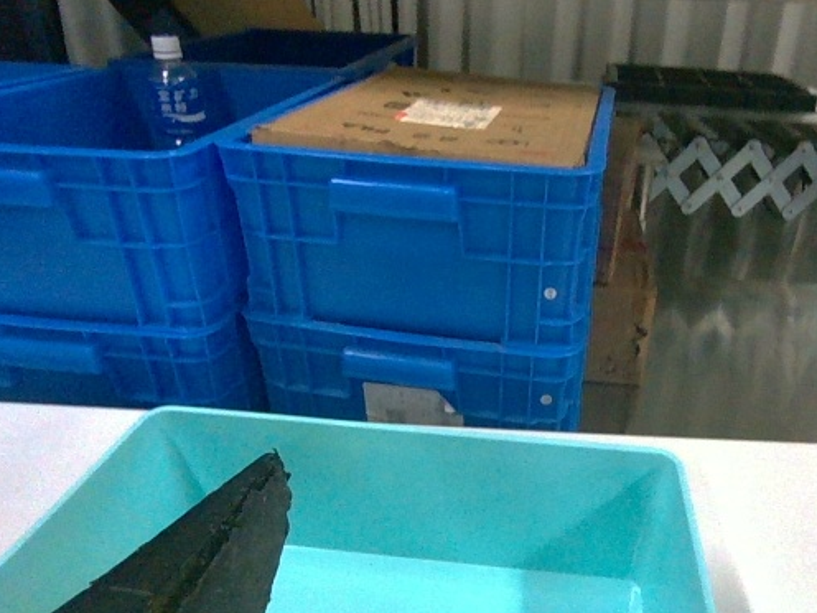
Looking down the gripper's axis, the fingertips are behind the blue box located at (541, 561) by 0.212 m.
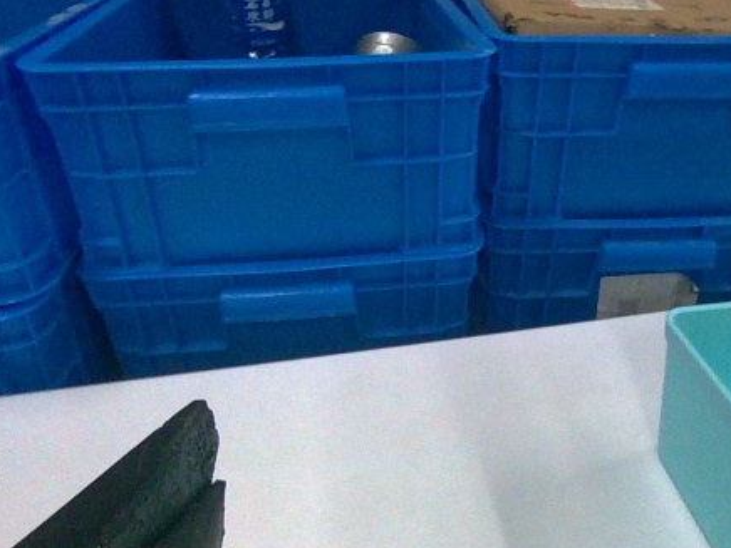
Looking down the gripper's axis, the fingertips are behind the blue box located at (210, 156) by 0.373 m.
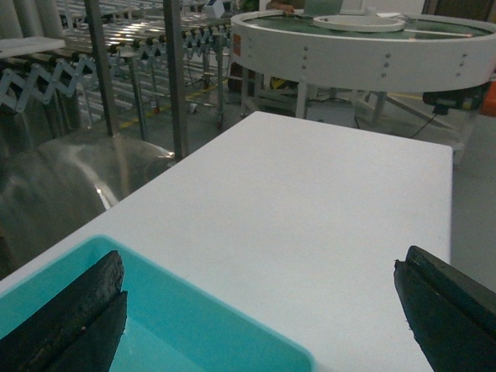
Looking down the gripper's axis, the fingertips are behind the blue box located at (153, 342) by 0.134 m.
